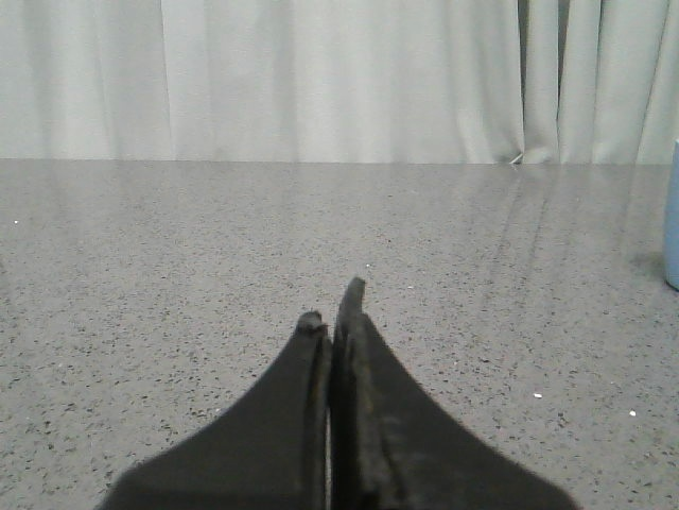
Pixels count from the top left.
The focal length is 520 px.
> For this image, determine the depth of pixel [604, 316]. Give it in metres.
0.347 m
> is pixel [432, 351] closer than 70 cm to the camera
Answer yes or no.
yes
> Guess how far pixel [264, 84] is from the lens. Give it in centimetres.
74.1 cm
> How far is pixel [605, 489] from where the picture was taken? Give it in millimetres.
211 mm
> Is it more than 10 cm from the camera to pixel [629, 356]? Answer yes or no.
yes
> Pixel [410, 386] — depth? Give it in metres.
0.087 m
